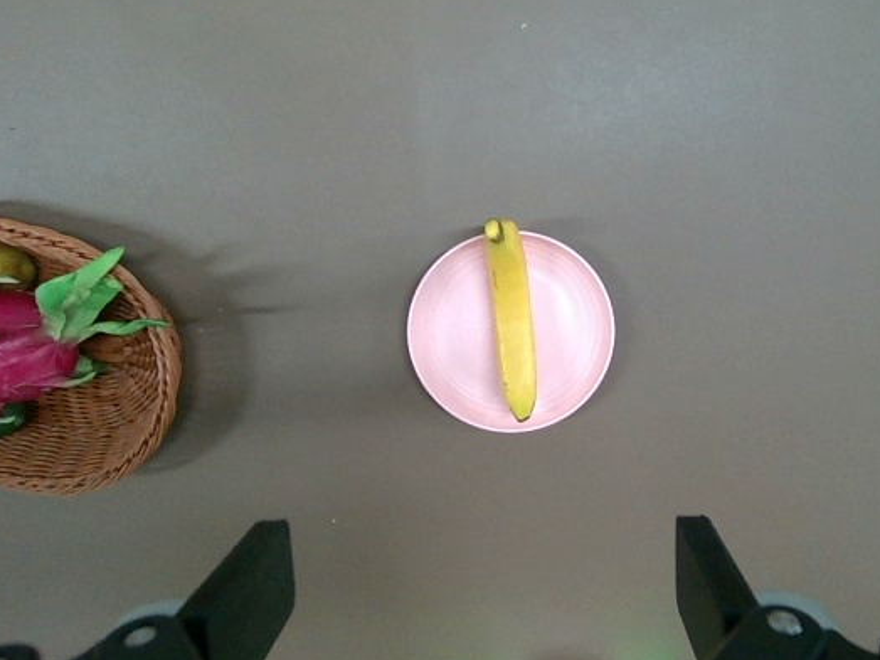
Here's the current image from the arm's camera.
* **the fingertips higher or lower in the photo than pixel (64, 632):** higher
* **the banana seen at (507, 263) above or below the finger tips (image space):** above
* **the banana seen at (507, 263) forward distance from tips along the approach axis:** 17.1 inches
